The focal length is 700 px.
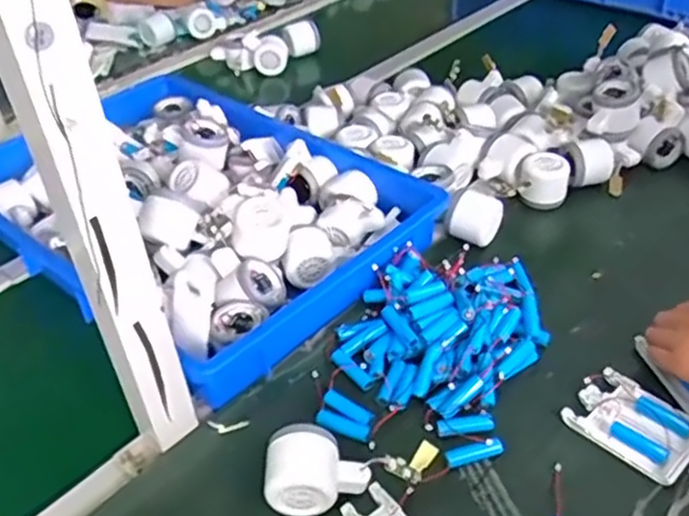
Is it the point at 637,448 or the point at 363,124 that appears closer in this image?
the point at 637,448

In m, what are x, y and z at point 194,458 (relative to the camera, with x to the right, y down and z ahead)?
(-0.133, 0.178, 0.625)

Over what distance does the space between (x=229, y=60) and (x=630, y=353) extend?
0.944 meters

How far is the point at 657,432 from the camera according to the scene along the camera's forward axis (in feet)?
2.011

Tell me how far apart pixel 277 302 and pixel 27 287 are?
0.351m

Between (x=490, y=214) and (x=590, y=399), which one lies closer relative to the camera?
(x=590, y=399)

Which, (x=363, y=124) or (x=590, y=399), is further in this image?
(x=363, y=124)

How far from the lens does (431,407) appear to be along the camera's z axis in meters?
0.642

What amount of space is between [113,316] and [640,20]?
1.229 metres

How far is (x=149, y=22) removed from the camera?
4.804ft

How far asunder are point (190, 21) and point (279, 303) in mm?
946

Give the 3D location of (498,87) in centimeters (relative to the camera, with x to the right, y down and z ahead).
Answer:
(23.9, -26.5, 108.4)

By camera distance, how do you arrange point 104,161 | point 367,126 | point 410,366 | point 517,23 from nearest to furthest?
point 104,161
point 410,366
point 367,126
point 517,23

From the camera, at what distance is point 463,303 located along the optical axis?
720mm

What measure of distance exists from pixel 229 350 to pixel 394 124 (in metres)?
0.499

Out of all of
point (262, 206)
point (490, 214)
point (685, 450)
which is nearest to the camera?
point (685, 450)

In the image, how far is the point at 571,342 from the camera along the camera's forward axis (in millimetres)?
730

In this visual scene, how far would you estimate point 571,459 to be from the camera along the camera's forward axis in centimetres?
60.3

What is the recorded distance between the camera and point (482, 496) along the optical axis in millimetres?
588

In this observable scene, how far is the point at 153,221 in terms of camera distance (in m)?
0.743

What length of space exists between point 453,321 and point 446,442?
12.9cm

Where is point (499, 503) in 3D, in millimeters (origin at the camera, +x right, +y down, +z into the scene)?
(129, 204, 581)

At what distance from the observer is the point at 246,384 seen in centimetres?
66.0
